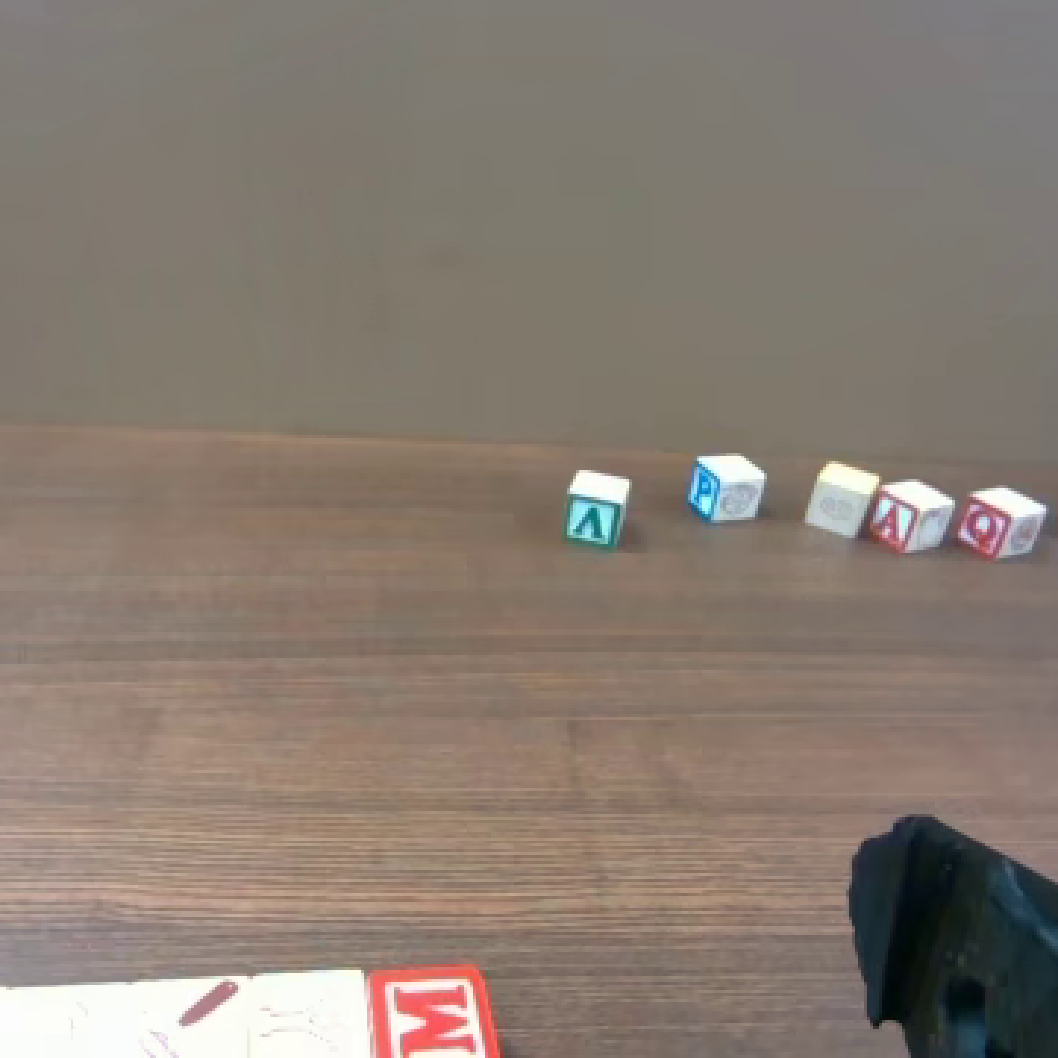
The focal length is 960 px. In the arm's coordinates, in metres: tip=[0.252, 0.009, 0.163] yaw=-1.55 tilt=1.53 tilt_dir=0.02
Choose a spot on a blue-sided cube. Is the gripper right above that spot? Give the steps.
Blue-sided cube: pixel (601, 495)
Spot straight below the gripper: below the image
Offset right in the image ≈ 0.102 m
Offset up in the image ≈ 0.383 m
Image right, in the arm's axes = (cos(yaw), sin(yaw)) = (cos(-1.55), sin(-1.55)) = (0.021, -1.000)
Image up, in the arm's axes = (-sin(yaw), cos(yaw)) = (1.000, 0.021)
Move = offset right × image right + offset up × image up = 0.102 × (0.021, -1.000) + 0.383 × (1.000, 0.021) = (0.385, -0.094) m
Goal = tip + move = (0.252, 0.009) + (0.385, -0.094) = (0.637, -0.085) m
Distance to move = √(0.385² + (-0.094)²) = 0.396 m
Lined up (within 0.02 m)? 0.396 ≥ 0.02, so no
